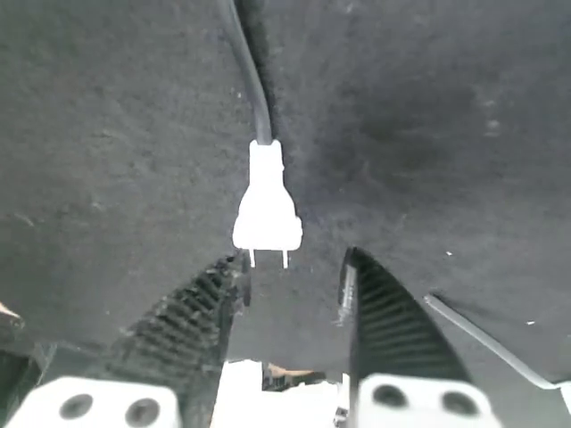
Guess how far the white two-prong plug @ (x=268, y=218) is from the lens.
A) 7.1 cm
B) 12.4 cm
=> B
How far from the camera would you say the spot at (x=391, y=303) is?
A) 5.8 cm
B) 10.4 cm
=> B
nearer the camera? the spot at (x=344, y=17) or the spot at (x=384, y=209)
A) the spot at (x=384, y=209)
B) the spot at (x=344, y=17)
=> B
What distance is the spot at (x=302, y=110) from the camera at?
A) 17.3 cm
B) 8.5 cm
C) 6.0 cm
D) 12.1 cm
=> D
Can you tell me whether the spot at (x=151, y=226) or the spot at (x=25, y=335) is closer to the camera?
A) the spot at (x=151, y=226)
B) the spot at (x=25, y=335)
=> A
